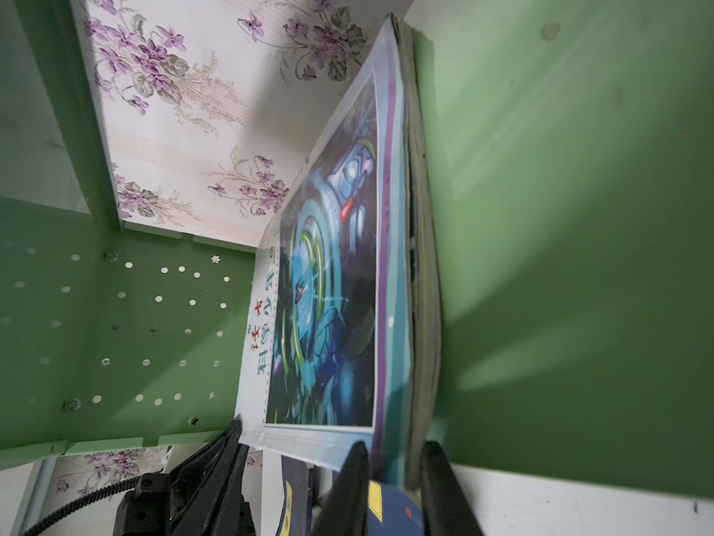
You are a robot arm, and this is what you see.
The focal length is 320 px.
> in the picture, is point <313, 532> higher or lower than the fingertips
lower
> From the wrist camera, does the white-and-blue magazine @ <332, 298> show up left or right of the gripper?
left
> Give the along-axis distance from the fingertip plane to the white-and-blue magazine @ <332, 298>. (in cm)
7.8
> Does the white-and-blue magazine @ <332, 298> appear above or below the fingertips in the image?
above
